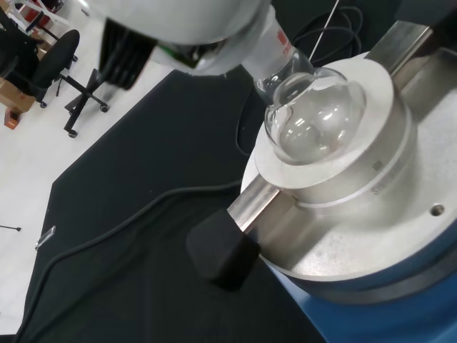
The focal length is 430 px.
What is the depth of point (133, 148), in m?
0.632
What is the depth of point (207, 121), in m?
0.538
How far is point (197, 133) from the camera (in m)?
0.537
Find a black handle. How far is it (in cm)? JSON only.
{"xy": [224, 255], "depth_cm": 21.2}
